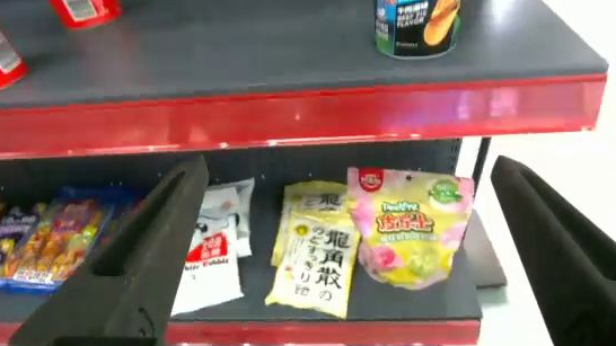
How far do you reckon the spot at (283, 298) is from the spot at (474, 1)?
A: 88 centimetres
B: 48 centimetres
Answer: B
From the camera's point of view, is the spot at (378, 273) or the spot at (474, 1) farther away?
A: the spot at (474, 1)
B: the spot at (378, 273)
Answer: B
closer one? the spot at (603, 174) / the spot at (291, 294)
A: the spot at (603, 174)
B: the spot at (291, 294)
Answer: B
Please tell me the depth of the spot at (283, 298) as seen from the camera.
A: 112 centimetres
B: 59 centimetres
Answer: B
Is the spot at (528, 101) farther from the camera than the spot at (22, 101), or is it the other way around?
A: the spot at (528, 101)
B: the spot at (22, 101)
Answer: B
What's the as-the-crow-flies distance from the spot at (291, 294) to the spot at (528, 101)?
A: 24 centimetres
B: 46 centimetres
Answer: B
